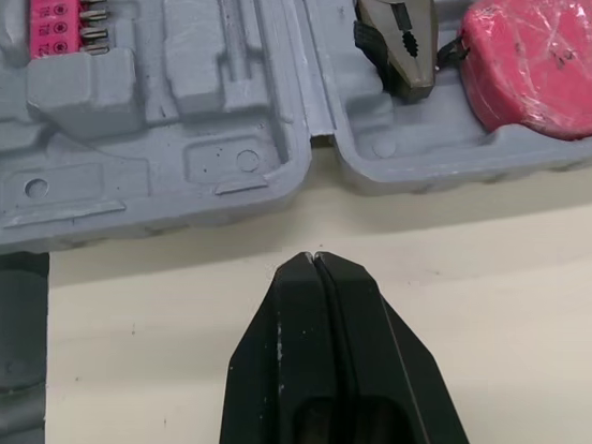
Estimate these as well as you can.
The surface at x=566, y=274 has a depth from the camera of 138 millimeters.
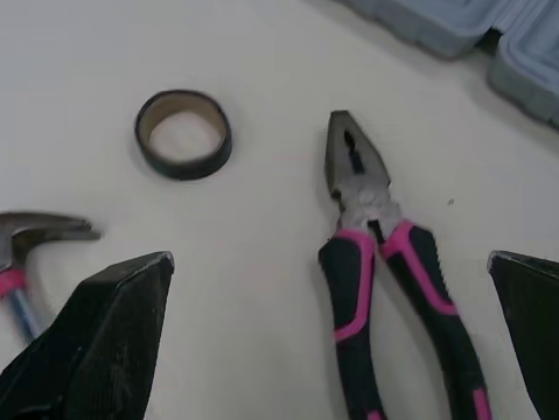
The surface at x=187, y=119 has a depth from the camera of 224 millimeters.
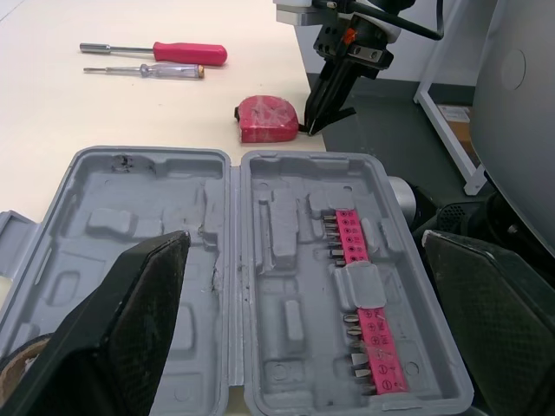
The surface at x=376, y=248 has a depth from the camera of 235 millimeters.
